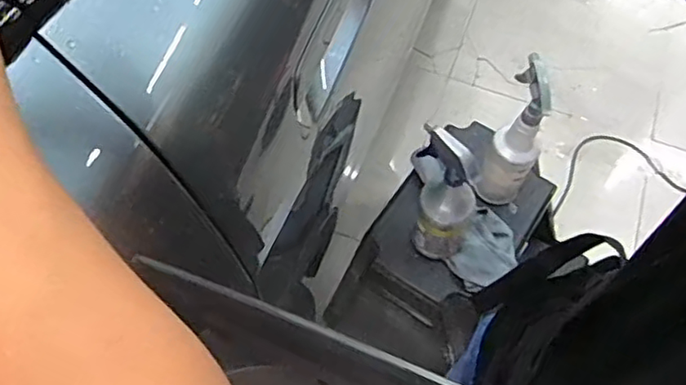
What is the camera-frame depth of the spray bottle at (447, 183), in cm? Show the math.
Edge pixels: (440, 127), (443, 259)
Real span parallel to the image plane ≈ 21.4 cm
Apparent span = √((443 - 440)² + (259 - 127)²) = 132 px
Focal length ≈ 620 px
Distance from the camera = focal length · real span / apparent span = 620 · 21.4 / 132 = 100.5 cm
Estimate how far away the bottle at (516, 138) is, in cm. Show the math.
Edge pixels: (545, 66), (490, 204)
Real span parallel to the image plane ≈ 25.3 cm
Apparent span = √((545 - 490)² + (204 - 66)²) = 149 px
Distance from the camera = focal length · real span / apparent span = 620 · 25.3 / 149 = 105.3 cm
